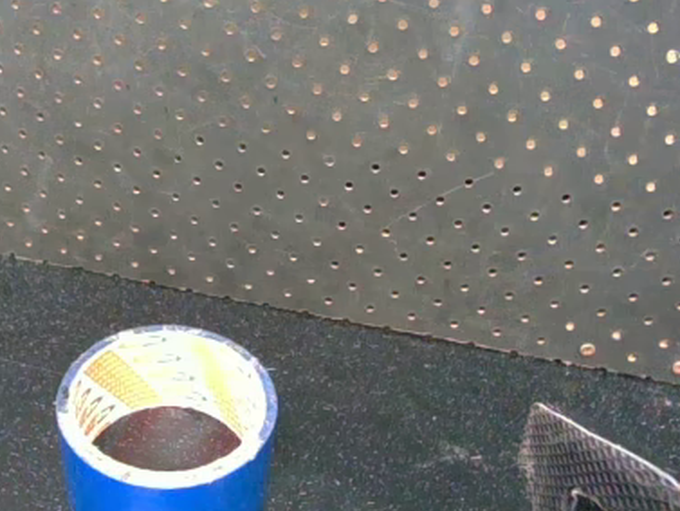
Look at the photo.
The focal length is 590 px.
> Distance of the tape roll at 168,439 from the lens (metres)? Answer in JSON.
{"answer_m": 0.279}
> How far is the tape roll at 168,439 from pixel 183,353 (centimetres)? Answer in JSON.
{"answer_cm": 4.4}
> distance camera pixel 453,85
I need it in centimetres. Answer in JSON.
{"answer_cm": 31.6}
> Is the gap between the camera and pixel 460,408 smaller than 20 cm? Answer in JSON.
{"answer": false}
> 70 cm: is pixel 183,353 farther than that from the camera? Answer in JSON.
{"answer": false}
